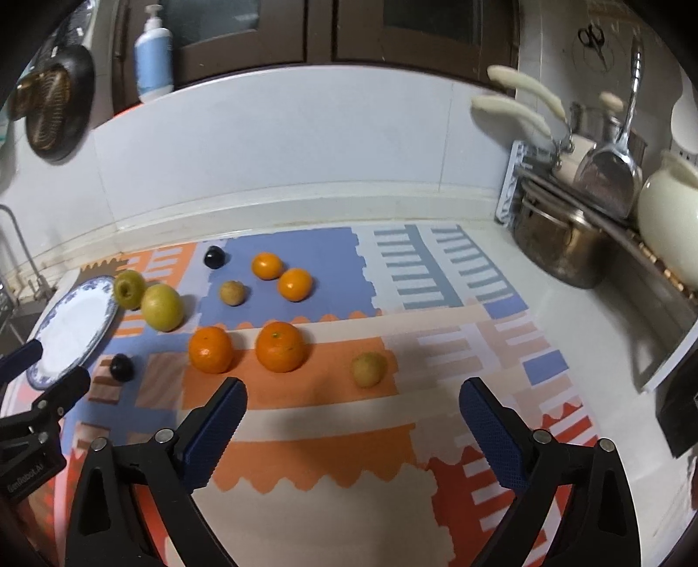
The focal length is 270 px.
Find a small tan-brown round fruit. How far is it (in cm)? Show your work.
Location: (369, 367)
Edge pixels: (351, 372), (386, 367)
Span in the image = sqrt((386 - 351)^2 + (372 - 367)^2) = 35 px
Physical span: about 2.7 cm
Depth = focal length * physical span / span in the image = 270 * 2.7 / 35 = 20.8 cm
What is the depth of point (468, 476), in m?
0.15
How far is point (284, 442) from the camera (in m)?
0.17
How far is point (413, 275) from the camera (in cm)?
31.2
